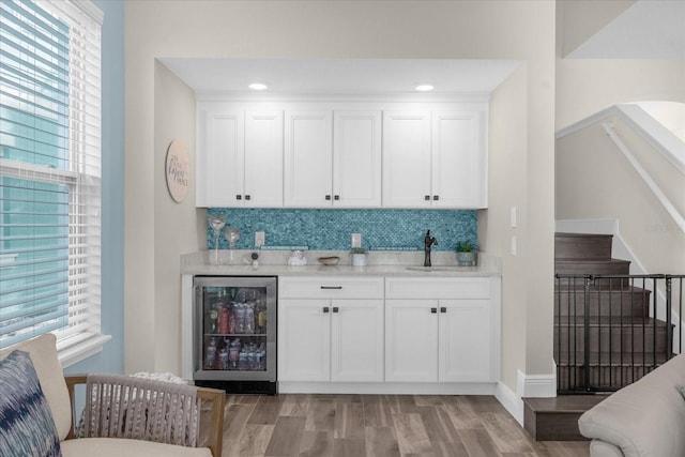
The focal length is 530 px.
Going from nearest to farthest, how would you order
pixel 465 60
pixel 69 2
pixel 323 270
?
pixel 69 2 < pixel 465 60 < pixel 323 270

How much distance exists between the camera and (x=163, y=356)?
139 inches

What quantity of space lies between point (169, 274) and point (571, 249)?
3264 mm

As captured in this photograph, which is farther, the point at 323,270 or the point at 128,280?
the point at 323,270

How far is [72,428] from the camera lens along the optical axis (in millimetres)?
1969

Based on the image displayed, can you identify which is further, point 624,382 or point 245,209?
point 245,209

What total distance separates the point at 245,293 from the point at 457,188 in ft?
6.02

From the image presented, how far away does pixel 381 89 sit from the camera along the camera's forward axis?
4051mm

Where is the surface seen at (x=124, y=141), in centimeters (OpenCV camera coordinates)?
(-138, -55, 337)

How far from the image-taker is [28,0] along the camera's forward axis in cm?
236

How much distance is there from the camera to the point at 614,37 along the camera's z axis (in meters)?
3.39

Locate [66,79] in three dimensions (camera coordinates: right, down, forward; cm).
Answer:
(-141, -76, 272)

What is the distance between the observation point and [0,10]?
2154mm

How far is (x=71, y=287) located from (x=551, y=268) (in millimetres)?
2837

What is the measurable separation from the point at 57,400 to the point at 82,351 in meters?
1.03

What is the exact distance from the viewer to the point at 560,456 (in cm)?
290

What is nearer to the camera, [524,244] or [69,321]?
[69,321]

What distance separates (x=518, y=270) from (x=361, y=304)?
1.13 metres

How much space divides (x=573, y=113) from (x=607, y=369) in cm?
261

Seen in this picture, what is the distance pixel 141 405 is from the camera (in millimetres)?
1950

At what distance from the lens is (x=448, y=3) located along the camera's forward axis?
134 inches

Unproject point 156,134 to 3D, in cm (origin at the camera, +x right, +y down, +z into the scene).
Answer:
(-120, -61, 343)

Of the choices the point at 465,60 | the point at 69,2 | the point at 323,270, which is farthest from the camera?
the point at 323,270
